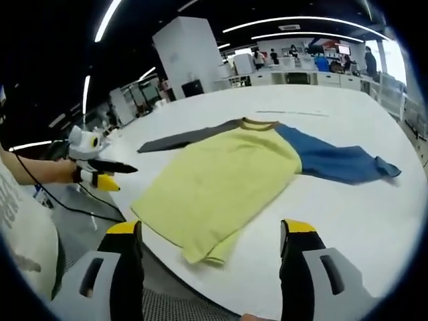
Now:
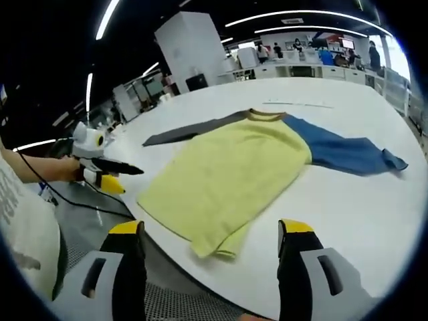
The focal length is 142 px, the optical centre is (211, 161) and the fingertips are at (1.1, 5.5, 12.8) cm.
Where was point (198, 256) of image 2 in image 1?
[189, 262]
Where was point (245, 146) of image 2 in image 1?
[237, 155]
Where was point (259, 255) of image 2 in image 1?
[248, 262]
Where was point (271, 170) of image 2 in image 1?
[261, 180]
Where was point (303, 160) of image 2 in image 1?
[293, 169]
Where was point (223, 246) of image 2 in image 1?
[213, 253]
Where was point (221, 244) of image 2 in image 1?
[211, 252]
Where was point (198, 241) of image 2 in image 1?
[189, 248]
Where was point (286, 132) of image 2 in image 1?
[278, 142]
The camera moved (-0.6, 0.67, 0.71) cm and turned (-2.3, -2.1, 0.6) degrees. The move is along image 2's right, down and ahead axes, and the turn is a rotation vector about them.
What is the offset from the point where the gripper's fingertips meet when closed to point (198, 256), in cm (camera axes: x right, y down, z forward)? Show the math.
Match in image 1: (189, 262)
Lens distortion: too large to triangulate
Depth by eye: about 14.5 cm
Right of the camera: about -1.5 cm
Down from the camera: about 11.7 cm
Offset = (right, down, depth) - fingertips = (-1.5, 11.7, 14.5) - (1.1, 5.5, 12.8) = (-2.6, 6.2, 1.7) cm
Is that point where the fingertips would close? no
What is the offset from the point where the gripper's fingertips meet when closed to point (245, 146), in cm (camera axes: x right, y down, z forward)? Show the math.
Match in image 1: (237, 155)
Lens distortion: small
Without the rotation = (237, 155) rotated by (2.3, 2.1, -0.6) degrees = (242, 149)
Disparity in x = 242 - 245 = -3 px, too small to triangulate
Depth by eye: about 31.9 cm
Right of the camera: about 8.0 cm
Down from the camera: about -3.3 cm
Offset = (right, down, depth) - fingertips = (8.0, -3.3, 31.9) - (1.1, 5.5, 12.8) = (6.9, -8.8, 19.1) cm
Is that point where the fingertips would close? no
